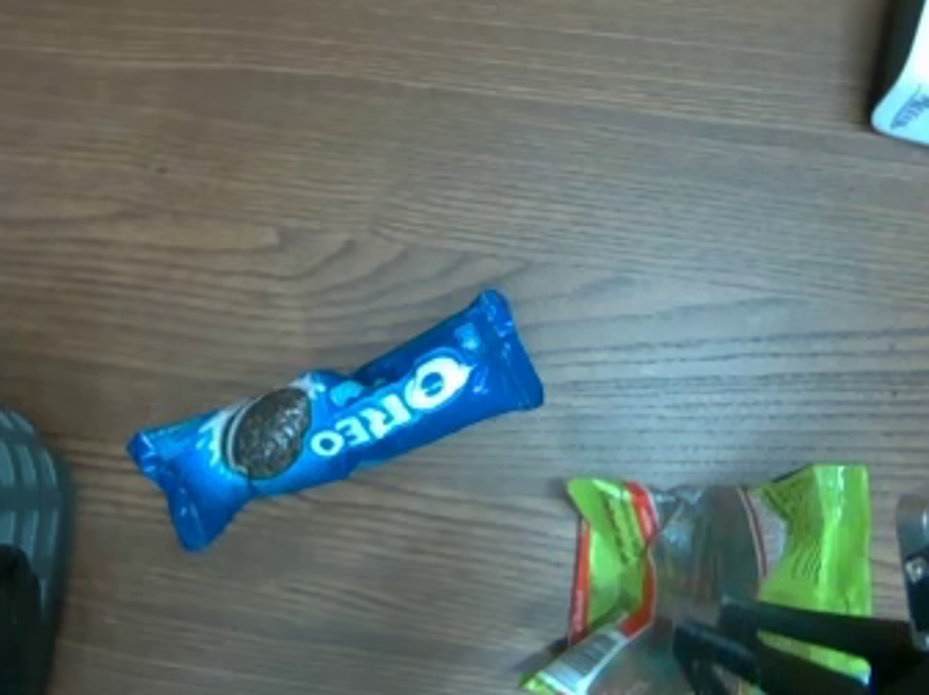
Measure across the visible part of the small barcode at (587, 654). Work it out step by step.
Physical size ≈ 3.8 cm
Opposite edges: (557, 691), (611, 626)
Size in the image = √((611 - 557)² + (691 - 626)²) = 85 px
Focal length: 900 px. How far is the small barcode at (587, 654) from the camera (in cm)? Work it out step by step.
Distance from the camera = focal length · physical size / size in the image = 900 · 3.8 / 85 = 40.2 cm
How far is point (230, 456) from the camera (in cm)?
41.3
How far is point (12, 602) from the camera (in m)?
0.09
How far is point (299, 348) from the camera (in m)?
0.46
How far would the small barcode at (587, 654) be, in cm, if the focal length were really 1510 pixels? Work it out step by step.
Distance from the camera = focal length · physical size / size in the image = 1510 · 3.8 / 85 = 67.5 cm
